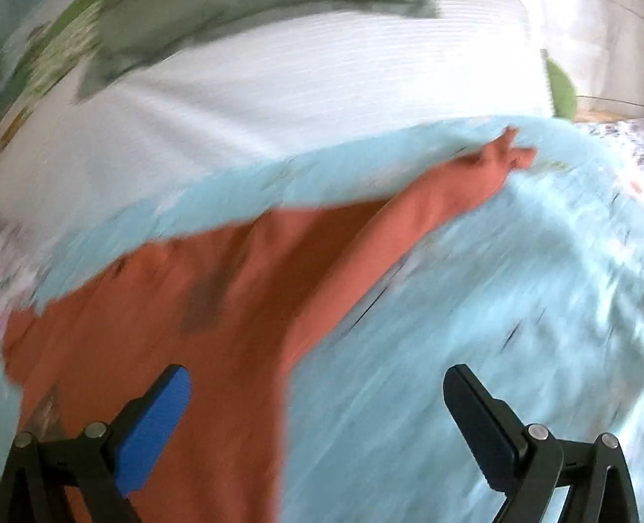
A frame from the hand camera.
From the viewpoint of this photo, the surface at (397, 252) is 25.5cm away.
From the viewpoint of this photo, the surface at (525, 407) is 14.2cm away.
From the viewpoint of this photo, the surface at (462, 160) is 30.2cm away.
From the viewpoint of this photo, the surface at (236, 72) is 38.4cm away.
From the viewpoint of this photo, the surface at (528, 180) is 27.8cm away.
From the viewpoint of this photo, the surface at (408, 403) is 17.0cm away.
